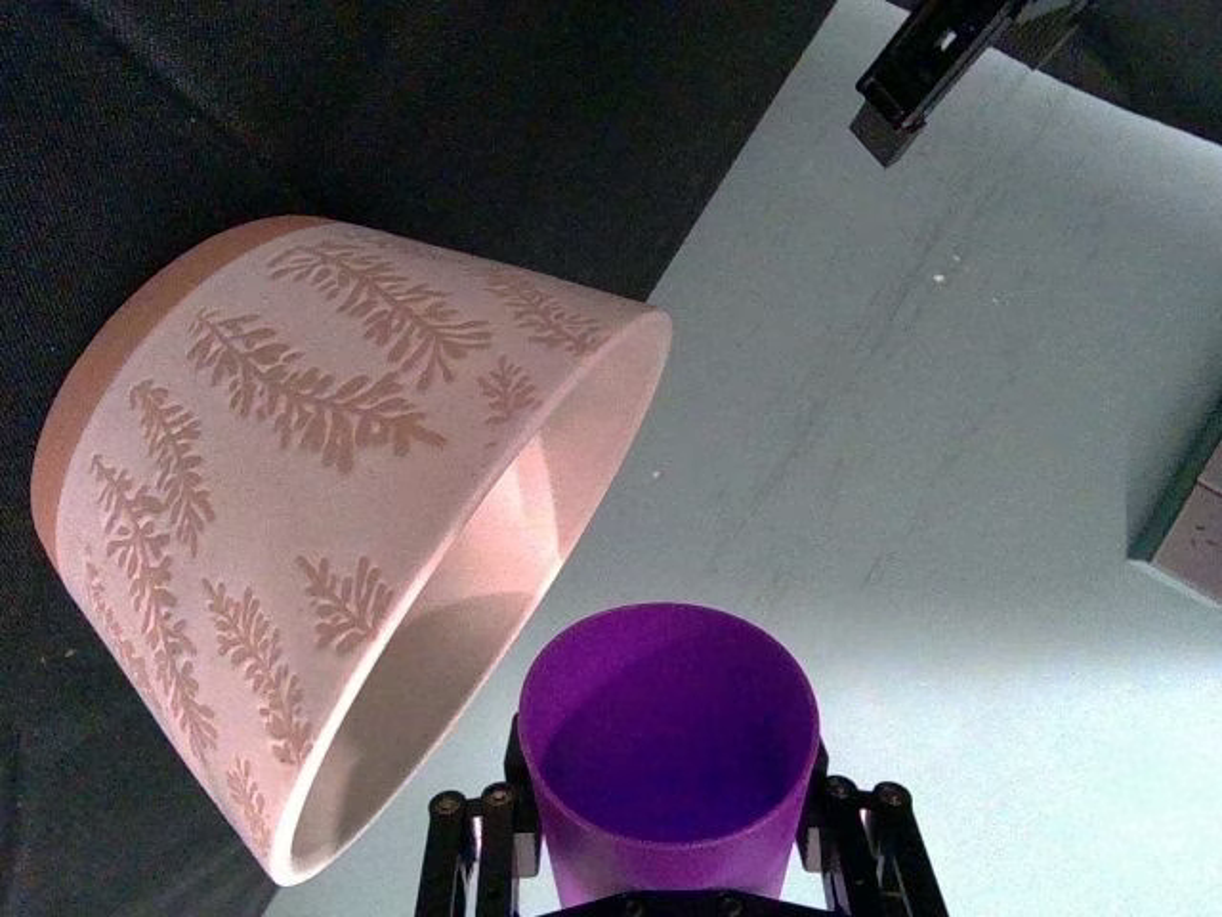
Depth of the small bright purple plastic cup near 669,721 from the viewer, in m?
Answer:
0.165
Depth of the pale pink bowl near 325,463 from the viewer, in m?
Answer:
0.108
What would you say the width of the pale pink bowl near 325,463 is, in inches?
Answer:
3.8
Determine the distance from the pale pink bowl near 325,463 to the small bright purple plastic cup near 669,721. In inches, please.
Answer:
3.8
